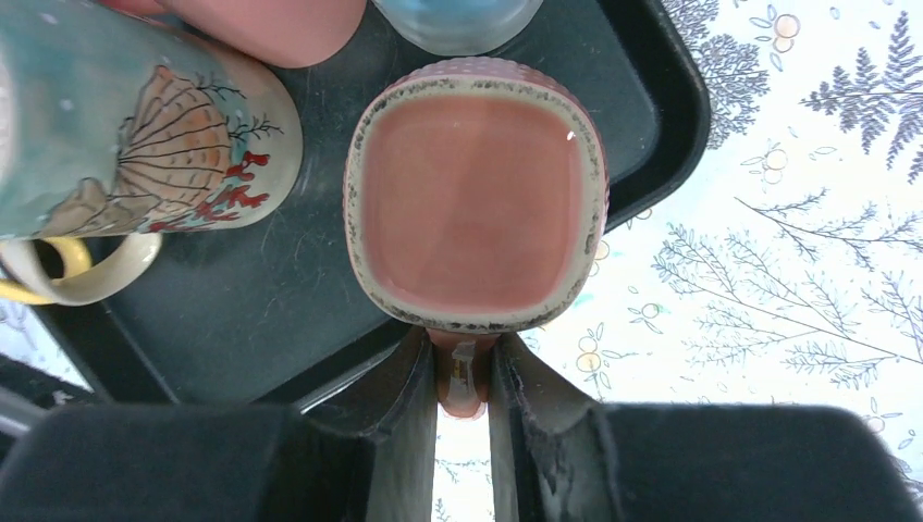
**Question:** How wide do my fingers need to spread to hold the salmon mug at [476, 182]? Use cm.
**Answer:** About 5.3 centimetres.

**Question:** Is the salmon mug at [476, 182] farther from the camera than the black tray, or is it the other way around?
**Answer:** The black tray, I'd say.

**Question:** How far from the camera would you say the pink mug at [290, 33] is? Use cm.
**Answer:** It's roughly 19.6 centimetres from the lens.

